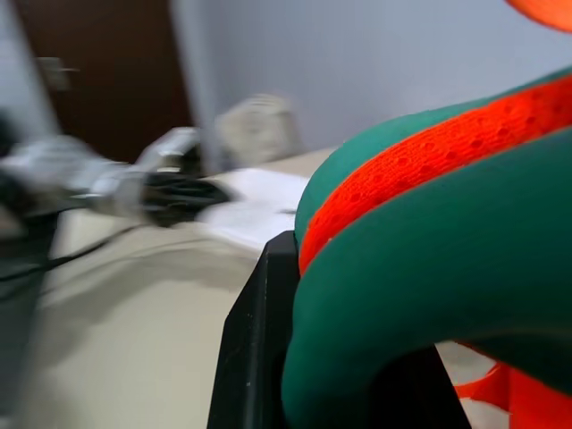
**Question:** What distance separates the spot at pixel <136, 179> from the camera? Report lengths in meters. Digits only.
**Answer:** 0.337

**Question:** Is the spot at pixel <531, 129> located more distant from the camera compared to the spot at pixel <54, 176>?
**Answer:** no

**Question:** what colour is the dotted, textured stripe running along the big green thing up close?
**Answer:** bright red-orange

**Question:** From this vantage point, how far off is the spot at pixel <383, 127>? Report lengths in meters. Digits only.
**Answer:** 0.071

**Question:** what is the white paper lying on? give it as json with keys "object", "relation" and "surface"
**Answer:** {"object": "white paper", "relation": "on", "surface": "table"}

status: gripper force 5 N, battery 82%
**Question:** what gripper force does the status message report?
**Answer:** the gripper force is 5 N.

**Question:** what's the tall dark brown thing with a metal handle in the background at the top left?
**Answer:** it's a door.

